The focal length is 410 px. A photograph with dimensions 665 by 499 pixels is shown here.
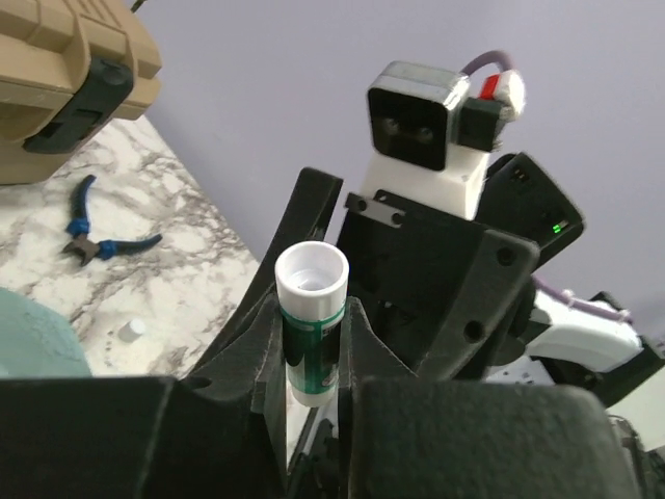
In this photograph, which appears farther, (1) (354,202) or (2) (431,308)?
(1) (354,202)

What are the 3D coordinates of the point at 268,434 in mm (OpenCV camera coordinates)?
(-13, 34, 76)

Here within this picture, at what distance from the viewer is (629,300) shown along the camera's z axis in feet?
2.343

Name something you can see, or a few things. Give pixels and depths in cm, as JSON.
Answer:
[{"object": "green-and-white plastic glue stick", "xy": [311, 301], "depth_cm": 10.5}, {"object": "toolbox", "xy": [61, 73], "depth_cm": 31.0}]

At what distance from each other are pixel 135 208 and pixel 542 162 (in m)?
0.646

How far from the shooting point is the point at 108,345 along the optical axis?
1.390 ft

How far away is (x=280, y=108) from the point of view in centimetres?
73.3

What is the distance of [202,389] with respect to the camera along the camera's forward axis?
2.71 inches

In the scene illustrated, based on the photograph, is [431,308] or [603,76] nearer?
[431,308]

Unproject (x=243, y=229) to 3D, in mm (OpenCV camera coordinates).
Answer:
(-184, -51, 813)

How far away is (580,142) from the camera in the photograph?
2.149 ft

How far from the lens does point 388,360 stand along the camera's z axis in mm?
87

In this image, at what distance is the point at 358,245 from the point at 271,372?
0.134 metres

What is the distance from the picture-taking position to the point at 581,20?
60.2cm

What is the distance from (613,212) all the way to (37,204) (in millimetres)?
832

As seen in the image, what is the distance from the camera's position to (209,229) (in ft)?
2.344

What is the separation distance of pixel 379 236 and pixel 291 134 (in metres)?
0.588

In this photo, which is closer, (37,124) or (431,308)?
(431,308)
